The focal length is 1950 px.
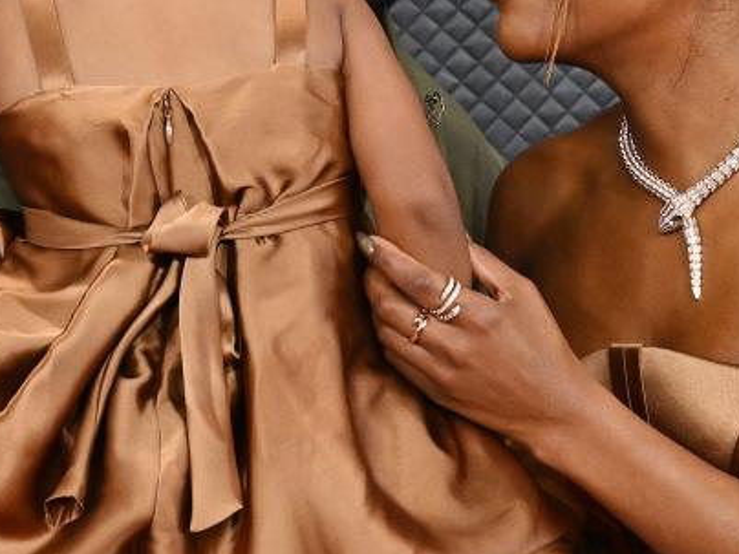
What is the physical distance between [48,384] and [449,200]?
0.35 meters

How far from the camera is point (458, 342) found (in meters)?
1.53

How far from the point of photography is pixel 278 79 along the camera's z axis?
4.99 feet

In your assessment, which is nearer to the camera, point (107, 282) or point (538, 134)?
point (107, 282)

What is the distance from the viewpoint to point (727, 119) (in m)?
1.75

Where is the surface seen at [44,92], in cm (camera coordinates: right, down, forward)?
(-25, -14, 152)

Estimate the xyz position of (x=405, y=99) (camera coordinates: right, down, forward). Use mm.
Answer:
(29, -143, 1567)

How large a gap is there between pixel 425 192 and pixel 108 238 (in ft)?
0.82

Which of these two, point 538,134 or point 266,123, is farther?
point 538,134

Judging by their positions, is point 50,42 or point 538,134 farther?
point 538,134

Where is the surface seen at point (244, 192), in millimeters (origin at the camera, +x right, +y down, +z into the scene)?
(-99, -66, 1545)

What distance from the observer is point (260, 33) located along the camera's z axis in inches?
60.6

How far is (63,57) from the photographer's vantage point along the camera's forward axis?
1524mm

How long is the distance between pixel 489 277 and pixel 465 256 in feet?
0.08

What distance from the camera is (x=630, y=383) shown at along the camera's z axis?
5.63 ft

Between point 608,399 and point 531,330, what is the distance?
8 centimetres

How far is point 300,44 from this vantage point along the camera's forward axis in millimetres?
1538

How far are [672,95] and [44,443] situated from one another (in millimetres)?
671

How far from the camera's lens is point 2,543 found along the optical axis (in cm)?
142

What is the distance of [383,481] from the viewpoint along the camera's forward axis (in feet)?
4.91

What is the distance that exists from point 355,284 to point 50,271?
9.5 inches
